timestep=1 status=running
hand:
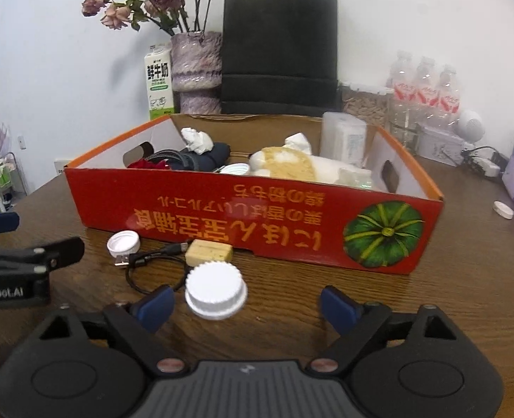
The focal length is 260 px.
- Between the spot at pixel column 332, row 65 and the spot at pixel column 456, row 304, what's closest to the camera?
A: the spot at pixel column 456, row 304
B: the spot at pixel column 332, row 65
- A: the spot at pixel column 456, row 304
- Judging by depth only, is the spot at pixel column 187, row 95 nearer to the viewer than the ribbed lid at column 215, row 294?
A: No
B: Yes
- A: No
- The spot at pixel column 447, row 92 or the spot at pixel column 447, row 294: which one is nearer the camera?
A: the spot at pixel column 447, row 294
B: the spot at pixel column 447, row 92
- A: the spot at pixel column 447, row 294
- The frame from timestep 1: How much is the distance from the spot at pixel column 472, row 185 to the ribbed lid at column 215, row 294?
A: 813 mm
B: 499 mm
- B: 499 mm
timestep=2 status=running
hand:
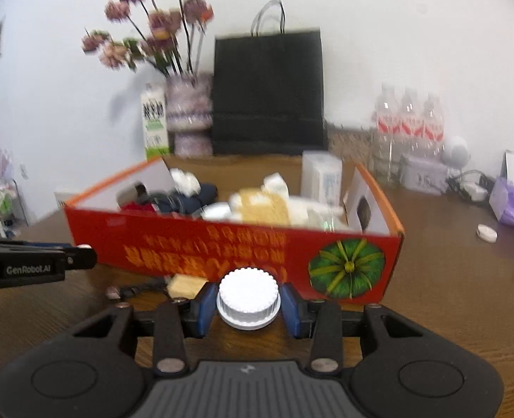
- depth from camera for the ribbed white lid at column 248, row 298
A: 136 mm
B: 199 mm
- A: 136 mm
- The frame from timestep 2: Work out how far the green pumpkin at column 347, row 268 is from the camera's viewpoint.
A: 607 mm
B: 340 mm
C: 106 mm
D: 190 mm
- D: 190 mm
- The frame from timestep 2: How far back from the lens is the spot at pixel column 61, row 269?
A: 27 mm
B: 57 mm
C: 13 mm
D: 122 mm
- D: 122 mm
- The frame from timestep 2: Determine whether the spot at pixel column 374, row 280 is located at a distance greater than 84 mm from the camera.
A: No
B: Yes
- B: Yes
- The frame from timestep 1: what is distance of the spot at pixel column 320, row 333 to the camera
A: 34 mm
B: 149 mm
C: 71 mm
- B: 149 mm
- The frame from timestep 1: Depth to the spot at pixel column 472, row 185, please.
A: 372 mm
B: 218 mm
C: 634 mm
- A: 372 mm
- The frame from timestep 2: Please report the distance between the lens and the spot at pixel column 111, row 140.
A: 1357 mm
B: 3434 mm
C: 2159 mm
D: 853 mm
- D: 853 mm
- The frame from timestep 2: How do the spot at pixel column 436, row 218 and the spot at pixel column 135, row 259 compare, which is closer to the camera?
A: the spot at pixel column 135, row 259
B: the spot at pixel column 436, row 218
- A: the spot at pixel column 135, row 259
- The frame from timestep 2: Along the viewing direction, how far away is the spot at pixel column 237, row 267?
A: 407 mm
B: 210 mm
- B: 210 mm
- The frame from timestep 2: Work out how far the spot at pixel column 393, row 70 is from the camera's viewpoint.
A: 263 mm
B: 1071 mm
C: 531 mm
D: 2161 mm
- C: 531 mm
